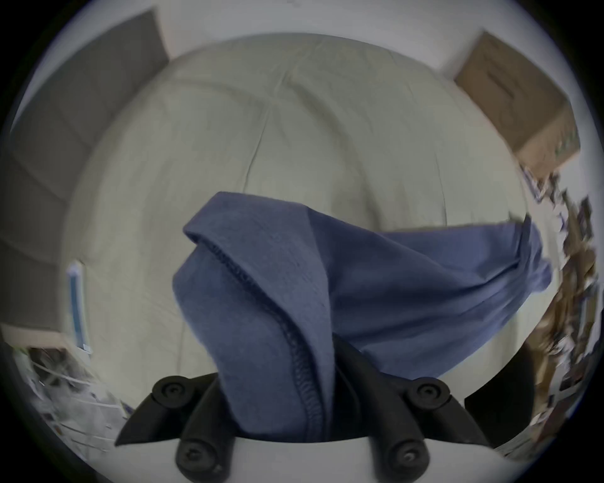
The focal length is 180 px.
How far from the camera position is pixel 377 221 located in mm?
173

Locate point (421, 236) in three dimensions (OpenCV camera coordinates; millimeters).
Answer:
(131, -6, 170)

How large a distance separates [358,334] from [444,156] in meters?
0.294

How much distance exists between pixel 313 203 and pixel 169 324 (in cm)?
20.3

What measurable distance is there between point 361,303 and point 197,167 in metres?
0.242

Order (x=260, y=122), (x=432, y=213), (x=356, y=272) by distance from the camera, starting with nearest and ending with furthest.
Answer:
(x=356, y=272) → (x=432, y=213) → (x=260, y=122)

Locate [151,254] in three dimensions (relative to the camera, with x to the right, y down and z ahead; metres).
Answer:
(-0.177, 0.015, 0.161)

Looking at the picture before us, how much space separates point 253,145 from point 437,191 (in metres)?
0.246

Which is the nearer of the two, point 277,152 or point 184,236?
point 184,236

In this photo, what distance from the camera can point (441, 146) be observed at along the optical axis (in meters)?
0.214

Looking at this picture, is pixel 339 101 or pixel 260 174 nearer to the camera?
pixel 260 174

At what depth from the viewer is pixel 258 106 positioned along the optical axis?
21.4 centimetres

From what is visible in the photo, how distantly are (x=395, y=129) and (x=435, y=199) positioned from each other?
0.124m

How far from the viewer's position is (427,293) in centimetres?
14.8

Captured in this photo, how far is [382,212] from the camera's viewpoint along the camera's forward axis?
17.6 centimetres

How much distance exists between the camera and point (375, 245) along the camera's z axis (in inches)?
6.10

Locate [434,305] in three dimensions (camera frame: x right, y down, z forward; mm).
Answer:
(139, 67, 147)

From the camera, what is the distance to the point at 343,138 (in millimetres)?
200

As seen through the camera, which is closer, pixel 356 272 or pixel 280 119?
pixel 356 272

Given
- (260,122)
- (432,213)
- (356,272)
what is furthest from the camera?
(260,122)

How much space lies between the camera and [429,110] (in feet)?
0.811

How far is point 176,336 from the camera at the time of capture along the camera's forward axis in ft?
0.467

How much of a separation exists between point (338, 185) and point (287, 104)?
0.532 feet
